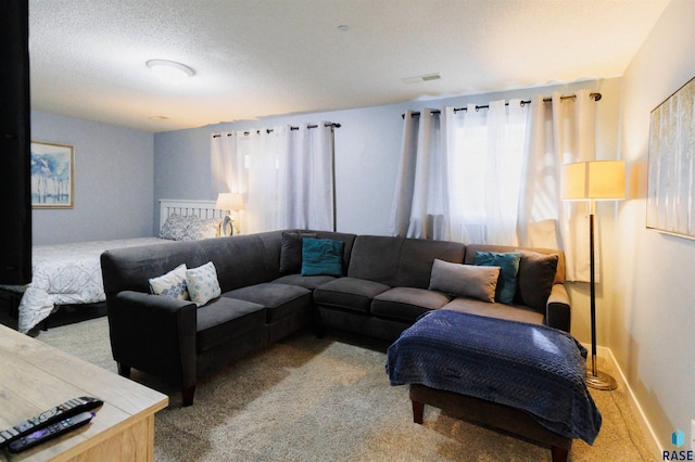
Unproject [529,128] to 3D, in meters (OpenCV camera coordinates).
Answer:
(1.62, -0.91, 3.12)

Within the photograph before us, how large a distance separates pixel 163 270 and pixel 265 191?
86.1 inches

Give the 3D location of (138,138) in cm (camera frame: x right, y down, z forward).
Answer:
(-333, -148, 560)

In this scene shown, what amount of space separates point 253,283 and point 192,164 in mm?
2869

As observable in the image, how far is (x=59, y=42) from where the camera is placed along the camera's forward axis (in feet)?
8.05

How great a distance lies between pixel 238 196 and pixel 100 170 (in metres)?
2.32

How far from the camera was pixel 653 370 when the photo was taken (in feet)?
6.40

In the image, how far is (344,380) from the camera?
8.36 feet

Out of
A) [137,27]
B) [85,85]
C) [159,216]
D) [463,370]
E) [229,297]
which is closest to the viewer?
[463,370]

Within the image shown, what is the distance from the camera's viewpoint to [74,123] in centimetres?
484

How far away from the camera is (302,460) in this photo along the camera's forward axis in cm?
174

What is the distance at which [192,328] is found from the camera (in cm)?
213

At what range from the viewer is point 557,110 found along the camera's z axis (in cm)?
299

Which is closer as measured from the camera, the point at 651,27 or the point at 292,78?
the point at 651,27

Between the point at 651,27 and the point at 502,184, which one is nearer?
the point at 651,27

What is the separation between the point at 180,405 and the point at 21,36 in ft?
7.16

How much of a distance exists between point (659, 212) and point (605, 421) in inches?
49.9

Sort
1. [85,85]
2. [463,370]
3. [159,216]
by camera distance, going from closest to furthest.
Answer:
[463,370]
[85,85]
[159,216]

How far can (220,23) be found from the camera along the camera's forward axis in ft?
7.11

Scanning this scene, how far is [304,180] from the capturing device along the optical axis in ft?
14.3

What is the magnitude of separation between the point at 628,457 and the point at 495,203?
2043mm

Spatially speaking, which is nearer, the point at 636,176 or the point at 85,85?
the point at 636,176

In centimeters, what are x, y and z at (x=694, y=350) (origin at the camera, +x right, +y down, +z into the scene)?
(147, 51, 149)
